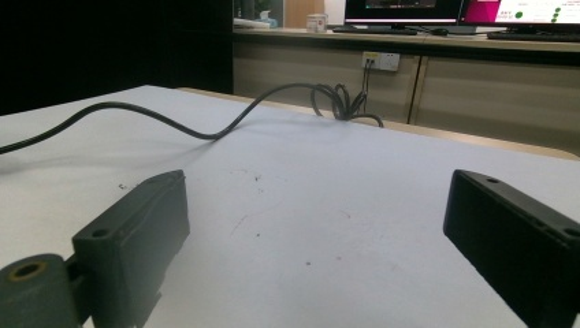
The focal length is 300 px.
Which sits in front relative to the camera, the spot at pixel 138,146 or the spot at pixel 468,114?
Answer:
the spot at pixel 138,146
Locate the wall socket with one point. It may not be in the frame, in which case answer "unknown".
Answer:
382,62
